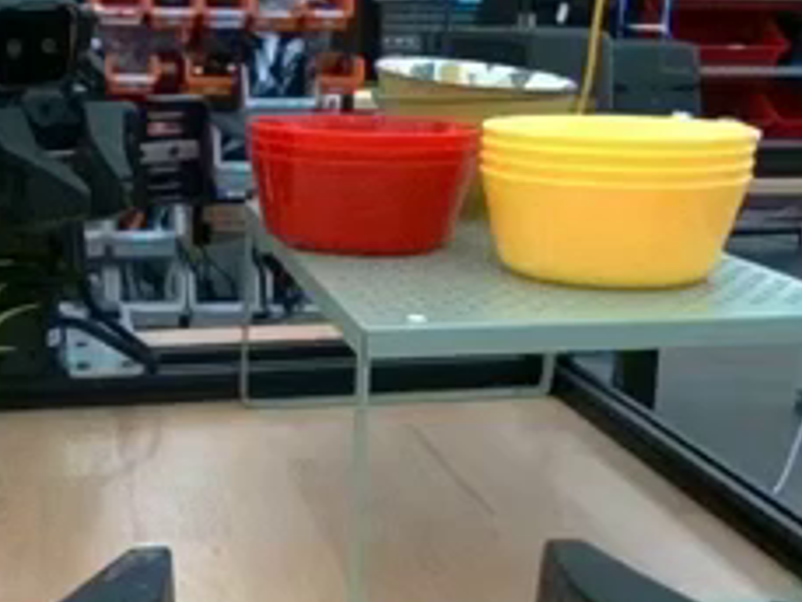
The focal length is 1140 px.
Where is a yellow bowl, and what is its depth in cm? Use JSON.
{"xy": [586, 232], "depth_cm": 47.8}
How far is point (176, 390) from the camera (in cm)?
75.9
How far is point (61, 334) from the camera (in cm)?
76.8
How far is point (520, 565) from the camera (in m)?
0.538
